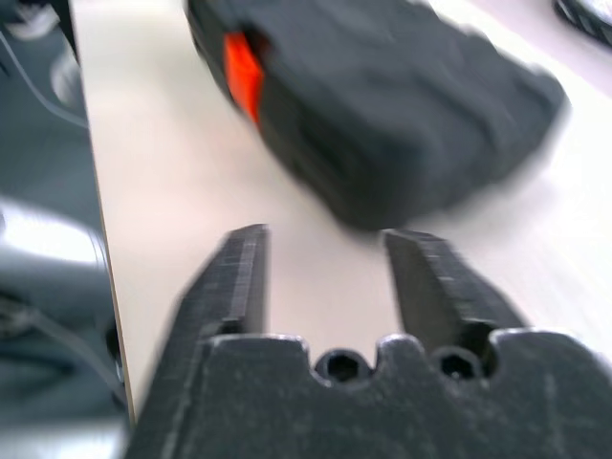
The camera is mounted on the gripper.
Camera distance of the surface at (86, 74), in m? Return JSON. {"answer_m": 0.257}
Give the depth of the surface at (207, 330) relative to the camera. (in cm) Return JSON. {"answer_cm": 6.6}
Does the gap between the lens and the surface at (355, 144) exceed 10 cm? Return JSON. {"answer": true}
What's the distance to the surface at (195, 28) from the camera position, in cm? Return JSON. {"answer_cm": 24.4}
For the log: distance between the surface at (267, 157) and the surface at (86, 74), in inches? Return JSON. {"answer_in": 5.9}
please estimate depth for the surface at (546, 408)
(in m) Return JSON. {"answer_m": 0.048}
